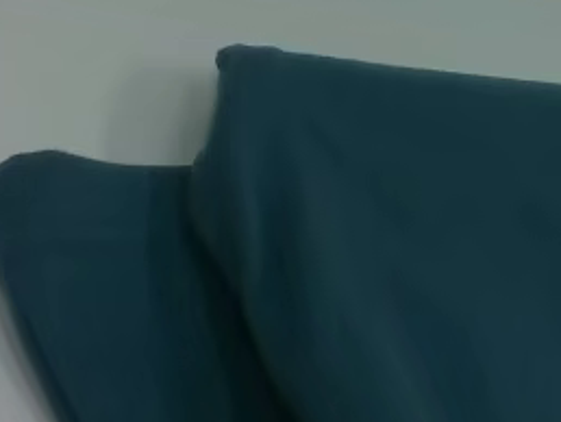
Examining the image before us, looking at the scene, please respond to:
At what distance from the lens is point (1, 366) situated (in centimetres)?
25.5

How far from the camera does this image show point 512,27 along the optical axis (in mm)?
445

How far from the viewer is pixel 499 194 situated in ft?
1.17

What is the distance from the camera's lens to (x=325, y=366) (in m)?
0.28

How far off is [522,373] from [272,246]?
6.4cm

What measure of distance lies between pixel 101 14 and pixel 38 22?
2.0cm

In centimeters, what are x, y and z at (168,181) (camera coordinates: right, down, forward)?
(-2.6, -0.7, 31.0)

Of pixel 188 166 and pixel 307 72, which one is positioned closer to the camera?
pixel 188 166

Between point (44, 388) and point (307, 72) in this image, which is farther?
point (307, 72)

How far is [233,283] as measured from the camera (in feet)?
0.95

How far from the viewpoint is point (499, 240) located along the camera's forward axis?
1.119ft

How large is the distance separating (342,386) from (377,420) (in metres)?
0.01

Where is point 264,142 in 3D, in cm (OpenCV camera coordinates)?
(-0.4, -1.7, 33.4)

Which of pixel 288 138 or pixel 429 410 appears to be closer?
pixel 429 410

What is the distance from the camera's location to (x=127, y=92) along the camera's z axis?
13.19 inches

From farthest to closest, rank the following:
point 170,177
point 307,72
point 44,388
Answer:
point 307,72, point 170,177, point 44,388

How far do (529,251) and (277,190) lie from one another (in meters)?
0.07

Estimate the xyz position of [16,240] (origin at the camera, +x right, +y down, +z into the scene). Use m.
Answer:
(-0.055, 0.006, 0.277)

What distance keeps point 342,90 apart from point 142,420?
0.14 meters

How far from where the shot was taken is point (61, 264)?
0.28 metres

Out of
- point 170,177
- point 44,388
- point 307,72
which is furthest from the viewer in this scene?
point 307,72

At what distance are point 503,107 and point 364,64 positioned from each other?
45 millimetres

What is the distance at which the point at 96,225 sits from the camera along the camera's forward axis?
0.29 metres
